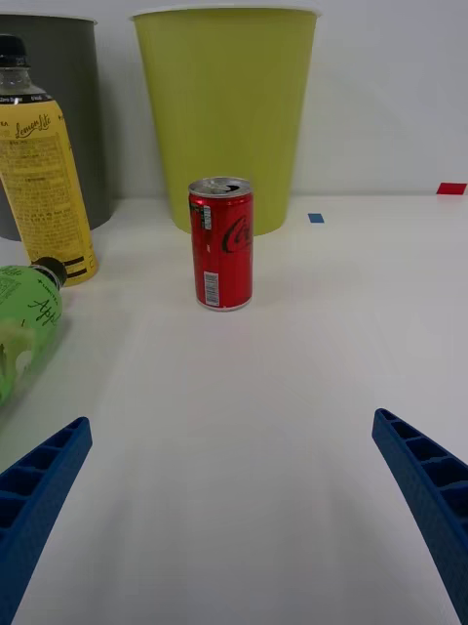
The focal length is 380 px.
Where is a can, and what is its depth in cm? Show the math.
Location: (222, 242)
Opposite edges: (220, 178), (220, 309)
Size in the image = 309 - 178 = 131 px
Actual size ≈ 11.1 cm
Depth = focal length × actual size / size in the image = 380 × 11.1 / 131 = 32.2 cm
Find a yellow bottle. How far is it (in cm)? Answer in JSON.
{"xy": [44, 176], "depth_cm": 32.6}
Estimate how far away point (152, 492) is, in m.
0.203
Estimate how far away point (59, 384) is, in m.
0.271
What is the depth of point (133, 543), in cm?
18.2
